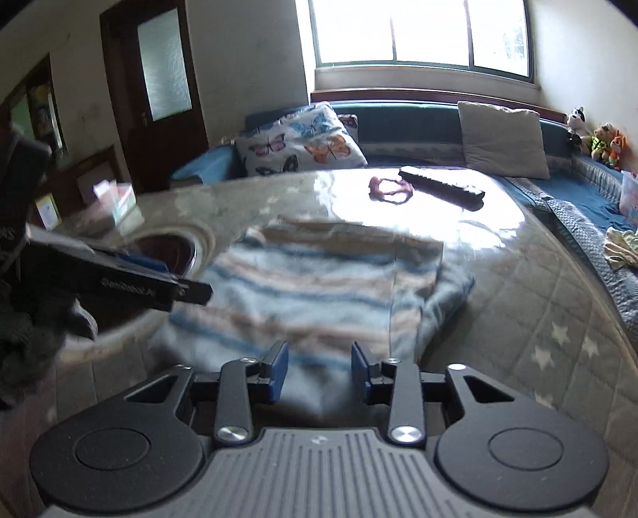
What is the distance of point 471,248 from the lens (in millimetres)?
311

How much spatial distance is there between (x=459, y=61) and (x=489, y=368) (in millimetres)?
2848

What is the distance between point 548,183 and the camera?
1.308 metres

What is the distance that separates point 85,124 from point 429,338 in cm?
309.3

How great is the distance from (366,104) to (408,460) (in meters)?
1.919

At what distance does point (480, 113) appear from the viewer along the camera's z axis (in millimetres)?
1396

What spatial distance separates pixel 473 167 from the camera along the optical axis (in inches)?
60.25

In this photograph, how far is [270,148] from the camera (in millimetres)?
1468

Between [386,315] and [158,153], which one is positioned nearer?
[386,315]

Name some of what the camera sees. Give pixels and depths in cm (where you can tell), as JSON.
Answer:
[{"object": "round dark hob", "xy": [168, 247], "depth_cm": 40.2}, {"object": "glass-topped table", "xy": [538, 279]}]

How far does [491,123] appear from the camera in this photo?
139.5 cm

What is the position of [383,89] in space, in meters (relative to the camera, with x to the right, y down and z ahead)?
(0.467, -1.344, 1.800)

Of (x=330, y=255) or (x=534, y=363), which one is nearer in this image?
(x=534, y=363)

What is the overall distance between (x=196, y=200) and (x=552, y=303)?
592mm

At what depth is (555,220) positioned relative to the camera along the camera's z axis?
106.3cm

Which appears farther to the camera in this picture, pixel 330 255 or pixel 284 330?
pixel 330 255

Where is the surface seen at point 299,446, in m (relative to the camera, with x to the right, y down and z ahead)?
(-0.004, 0.034, 0.052)

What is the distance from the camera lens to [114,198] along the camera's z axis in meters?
0.504
